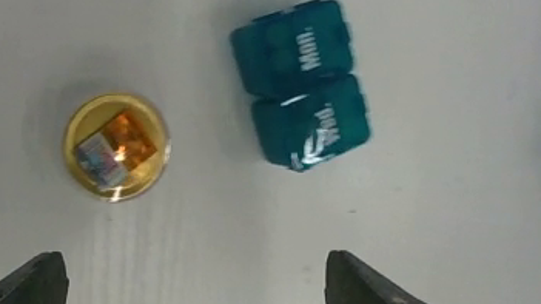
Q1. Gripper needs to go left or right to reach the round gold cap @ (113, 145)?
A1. left

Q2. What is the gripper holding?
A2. Nothing

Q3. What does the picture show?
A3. A round gold lid or dish with a small orange and grey item in it and a teal pill organizer with two visible compartments lie on a pale surface, with dark gripper tips at the bottom edge.

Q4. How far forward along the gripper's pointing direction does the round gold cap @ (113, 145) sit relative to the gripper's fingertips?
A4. 6.0 centimeters

